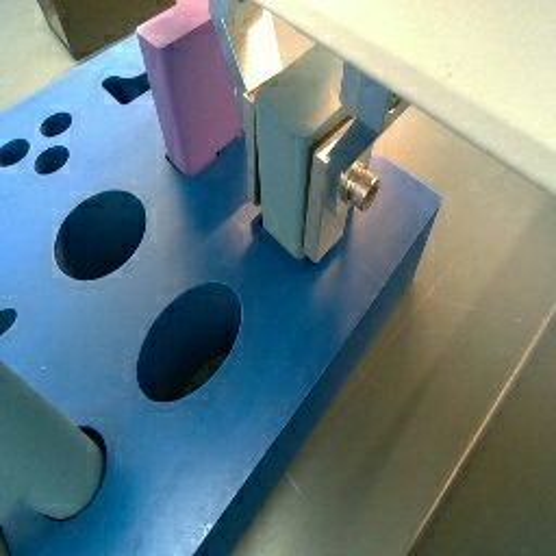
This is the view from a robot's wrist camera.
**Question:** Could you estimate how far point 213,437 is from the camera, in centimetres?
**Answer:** 11.7cm.

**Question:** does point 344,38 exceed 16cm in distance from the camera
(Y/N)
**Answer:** N.

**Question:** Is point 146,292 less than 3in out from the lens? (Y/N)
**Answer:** N.

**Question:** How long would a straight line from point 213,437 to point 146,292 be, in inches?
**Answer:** 2.3in.

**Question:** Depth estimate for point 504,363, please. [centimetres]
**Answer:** 17.5cm.

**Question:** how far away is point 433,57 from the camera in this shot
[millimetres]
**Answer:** 65mm.

